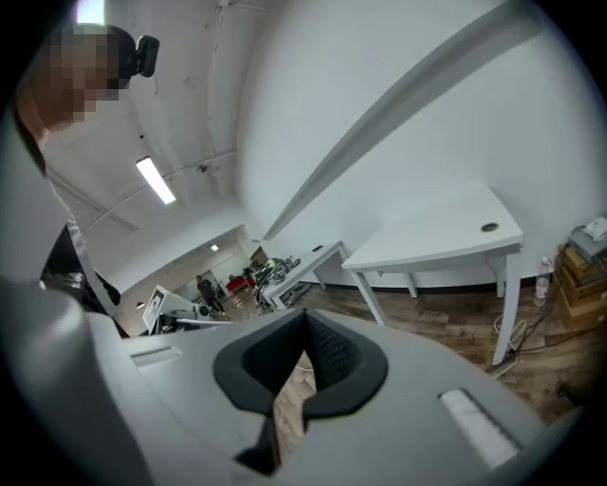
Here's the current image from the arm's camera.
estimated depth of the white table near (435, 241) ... 0.428 metres
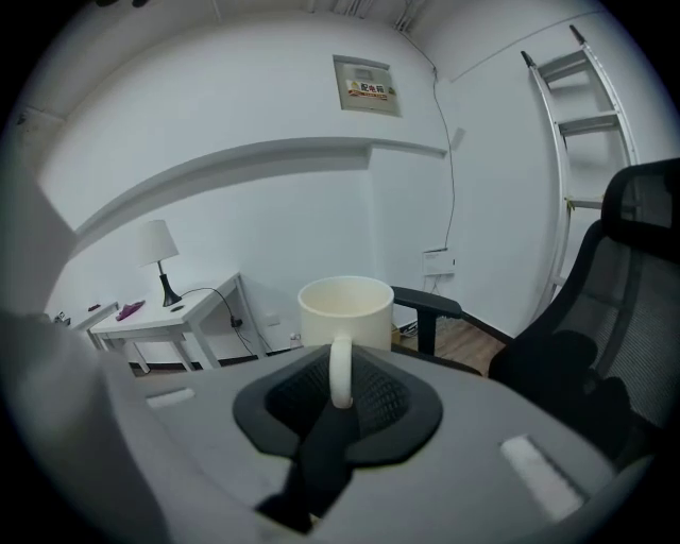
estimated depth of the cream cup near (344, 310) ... 0.143 metres
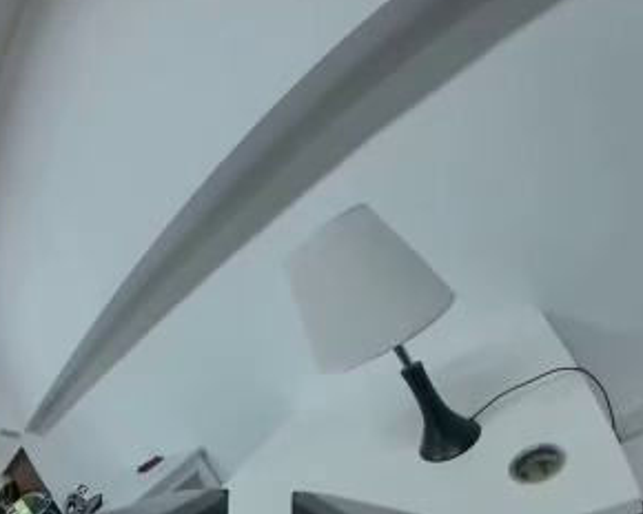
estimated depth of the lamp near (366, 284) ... 0.402 metres
